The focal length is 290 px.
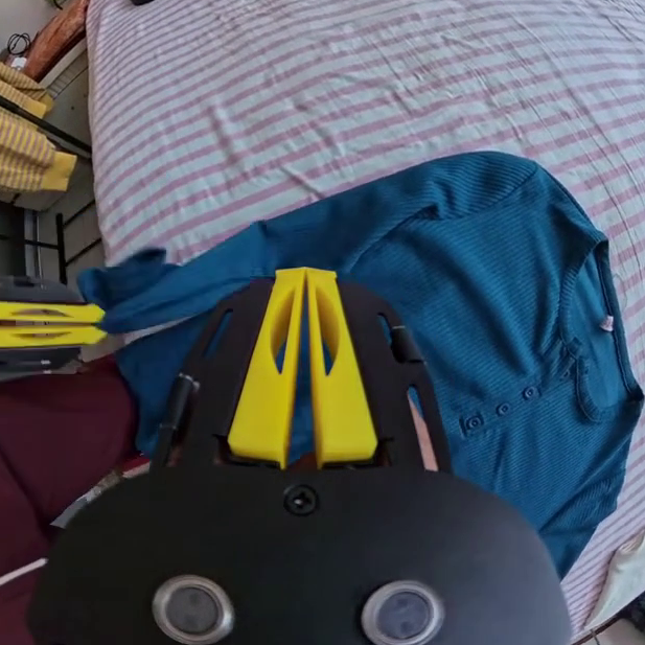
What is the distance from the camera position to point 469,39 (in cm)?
25.2

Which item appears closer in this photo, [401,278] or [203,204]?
[401,278]

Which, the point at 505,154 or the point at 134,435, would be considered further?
the point at 134,435

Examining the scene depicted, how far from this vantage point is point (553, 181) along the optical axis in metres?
0.247

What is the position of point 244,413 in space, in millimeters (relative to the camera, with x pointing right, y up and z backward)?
(-19, -23, -69)

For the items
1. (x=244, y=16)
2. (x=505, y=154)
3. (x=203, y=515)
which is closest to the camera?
(x=203, y=515)

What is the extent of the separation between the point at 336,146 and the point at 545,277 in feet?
0.899

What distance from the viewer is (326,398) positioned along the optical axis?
0.073 meters

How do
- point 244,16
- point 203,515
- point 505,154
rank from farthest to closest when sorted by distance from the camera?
point 244,16, point 505,154, point 203,515

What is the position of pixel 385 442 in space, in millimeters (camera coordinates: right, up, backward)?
(15, -28, -66)

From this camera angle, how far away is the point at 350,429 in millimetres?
68

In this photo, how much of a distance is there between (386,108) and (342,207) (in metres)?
0.149

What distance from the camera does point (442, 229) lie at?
26.1 cm

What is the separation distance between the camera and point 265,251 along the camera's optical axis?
293 mm

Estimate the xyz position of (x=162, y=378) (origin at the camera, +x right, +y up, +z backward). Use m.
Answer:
(-0.197, -0.076, -0.331)

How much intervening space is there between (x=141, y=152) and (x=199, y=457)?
454mm

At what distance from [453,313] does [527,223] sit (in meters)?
0.131

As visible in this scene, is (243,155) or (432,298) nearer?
(432,298)

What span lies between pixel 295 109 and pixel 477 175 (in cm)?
23.1

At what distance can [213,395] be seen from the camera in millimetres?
71

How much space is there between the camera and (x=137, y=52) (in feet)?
1.052

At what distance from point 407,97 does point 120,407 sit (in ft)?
1.754

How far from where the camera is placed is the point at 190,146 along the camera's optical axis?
321mm
